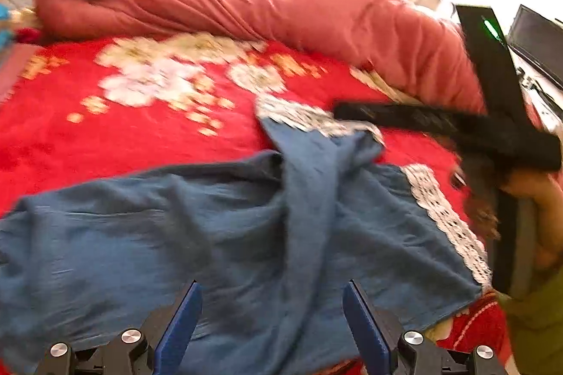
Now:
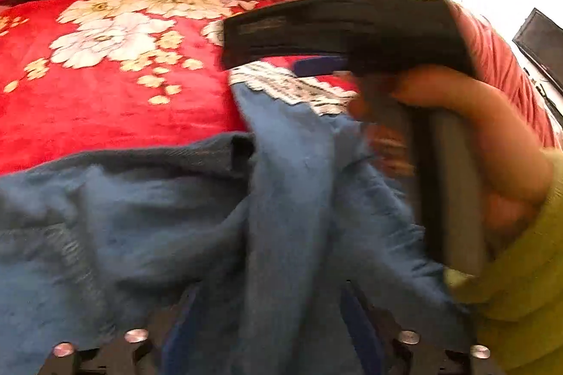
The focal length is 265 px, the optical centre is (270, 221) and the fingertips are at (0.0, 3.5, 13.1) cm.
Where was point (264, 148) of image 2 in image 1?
[290, 160]
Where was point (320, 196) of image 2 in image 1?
[330, 191]
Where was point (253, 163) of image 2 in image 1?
[283, 169]
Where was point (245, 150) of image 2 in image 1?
[277, 162]
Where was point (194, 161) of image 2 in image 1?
[243, 170]
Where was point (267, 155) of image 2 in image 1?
[293, 165]
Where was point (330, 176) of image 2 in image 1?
[336, 178]
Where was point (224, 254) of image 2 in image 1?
[269, 223]
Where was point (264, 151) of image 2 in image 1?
[290, 162]
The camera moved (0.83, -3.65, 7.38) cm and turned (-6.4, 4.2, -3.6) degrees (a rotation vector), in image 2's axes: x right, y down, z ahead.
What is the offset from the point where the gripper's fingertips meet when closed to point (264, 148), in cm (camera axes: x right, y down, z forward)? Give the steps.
Same point in image 1: (290, 160)
Lens distortion: small
With the camera's turn undone = (290, 160) rotated by (6.4, -4.2, 3.6) degrees = (276, 129)
Disparity in y = 129 - 148 = -19 px
Pixels from centre = 129 - 221 = -92 px
Depth = (focal length * move down - pixels from centre * move ahead) / disparity = (265 * (-3.65) - (-92) * 7.38) / (-19) = (-967.25 - (-678.96)) / (-19) = -288.29 / (-19) = 15.2 cm
Right of the camera = (x - centre x) * depth / focal length = (264 - 270) * 15.2 / 265 = -0.3 cm
Down from the camera = (y - centre y) * depth / focal length = (148 - 221) * 15.2 / 265 = -4.2 cm
Offset = (right, down, depth) - fingertips = (-0.3, -4.2, 15.2) - (0.0, 3.5, 13.1) = (-0.3, -7.7, 2.1) cm
Between the fingers? no
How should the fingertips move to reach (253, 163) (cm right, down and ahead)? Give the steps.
Same point in image 1: (283, 169)
Lens distortion: small
With the camera's turn undone = (283, 169) rotated by (6.4, -4.2, 3.6) degrees = (268, 138)
Disparity in y = 138 - 163 = -25 px
Pixels from centre = 138 - 221 = -83 px
Depth = (focal length * move down - pixels from centre * move ahead) / disparity = (265 * (-3.65) - (-83) * 7.38) / (-25) = (-967.25 - (-612.54)) / (-25) = -354.71 / (-25) = 14.2 cm
Right of the camera = (x - centre x) * depth / focal length = (253 - 270) * 14.2 / 265 = -0.9 cm
Down from the camera = (y - centre y) * depth / focal length = (163 - 221) * 14.2 / 265 = -3.1 cm
Offset = (right, down, depth) - fingertips = (-0.9, -3.1, 14.2) - (0.0, 3.5, 13.1) = (-0.9, -6.6, 1.1) cm
Between the fingers? no
